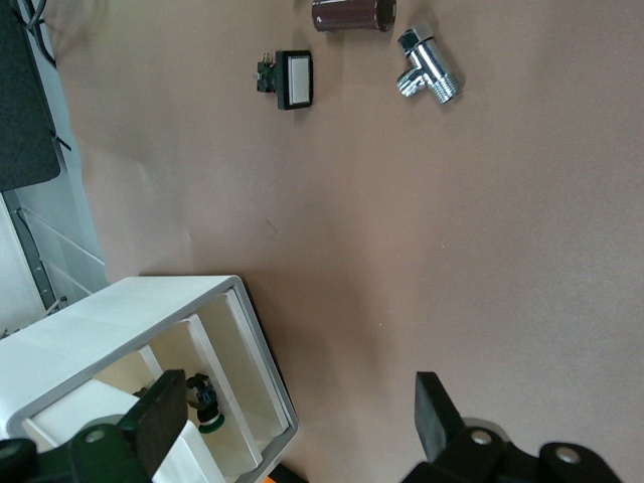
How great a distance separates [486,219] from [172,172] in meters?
0.440

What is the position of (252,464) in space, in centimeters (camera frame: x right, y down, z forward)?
(-10.5, 31.3, 55.5)

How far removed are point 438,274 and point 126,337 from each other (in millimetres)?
349

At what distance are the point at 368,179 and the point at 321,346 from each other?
24.6cm

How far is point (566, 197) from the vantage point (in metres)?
0.278

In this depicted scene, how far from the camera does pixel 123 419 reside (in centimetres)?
11.5

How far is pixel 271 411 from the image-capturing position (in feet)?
1.994

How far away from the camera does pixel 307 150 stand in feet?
1.324

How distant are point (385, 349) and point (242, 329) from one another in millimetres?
222

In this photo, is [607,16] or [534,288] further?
[534,288]

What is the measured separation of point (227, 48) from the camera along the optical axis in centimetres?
41.5

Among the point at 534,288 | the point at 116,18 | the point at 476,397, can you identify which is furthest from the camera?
the point at 116,18

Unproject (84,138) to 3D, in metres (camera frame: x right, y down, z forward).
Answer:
(-0.430, -0.192, 0.690)

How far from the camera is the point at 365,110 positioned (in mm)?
346

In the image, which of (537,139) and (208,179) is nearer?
(537,139)

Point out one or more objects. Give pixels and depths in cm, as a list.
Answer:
- brown cylinder (352, 15): 29.5 cm
- chrome valve (427, 66): 28.4 cm

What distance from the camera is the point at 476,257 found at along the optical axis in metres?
0.336

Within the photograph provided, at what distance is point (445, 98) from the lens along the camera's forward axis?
0.942 feet
